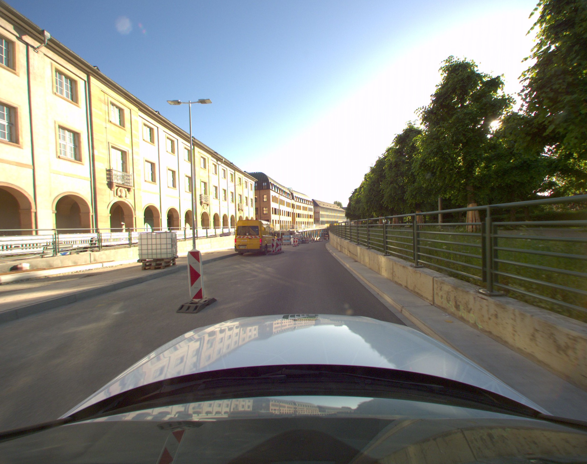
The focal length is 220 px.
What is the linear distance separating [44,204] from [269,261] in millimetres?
14348

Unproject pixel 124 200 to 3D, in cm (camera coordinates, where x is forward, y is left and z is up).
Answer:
(1913, 1508, 262)

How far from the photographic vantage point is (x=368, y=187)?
32096mm

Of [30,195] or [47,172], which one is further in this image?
[47,172]

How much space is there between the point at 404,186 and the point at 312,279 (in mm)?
17011

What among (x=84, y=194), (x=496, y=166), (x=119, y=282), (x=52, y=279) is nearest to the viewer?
(x=119, y=282)

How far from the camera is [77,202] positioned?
15866 millimetres

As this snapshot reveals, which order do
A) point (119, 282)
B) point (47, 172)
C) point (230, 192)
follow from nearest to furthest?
1. point (119, 282)
2. point (47, 172)
3. point (230, 192)

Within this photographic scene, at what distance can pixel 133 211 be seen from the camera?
65.8 feet

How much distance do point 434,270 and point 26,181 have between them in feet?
66.8

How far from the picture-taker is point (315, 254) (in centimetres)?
1579

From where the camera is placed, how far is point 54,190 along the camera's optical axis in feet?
46.0

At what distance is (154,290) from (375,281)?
6072 millimetres

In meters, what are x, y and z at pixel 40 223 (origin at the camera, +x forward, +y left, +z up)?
(13.15, 15.38, 0.45)

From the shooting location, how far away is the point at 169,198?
25335mm

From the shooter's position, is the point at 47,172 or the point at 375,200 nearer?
the point at 47,172

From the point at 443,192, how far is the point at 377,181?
12144 millimetres

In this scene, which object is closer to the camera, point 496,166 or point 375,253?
point 375,253

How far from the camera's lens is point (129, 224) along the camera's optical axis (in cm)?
1996

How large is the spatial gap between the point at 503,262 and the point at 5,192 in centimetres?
2403

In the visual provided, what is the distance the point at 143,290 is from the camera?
19.6 ft

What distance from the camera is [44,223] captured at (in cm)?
1333

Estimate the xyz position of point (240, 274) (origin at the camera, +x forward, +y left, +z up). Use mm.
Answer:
(8172, 2117, -1607)
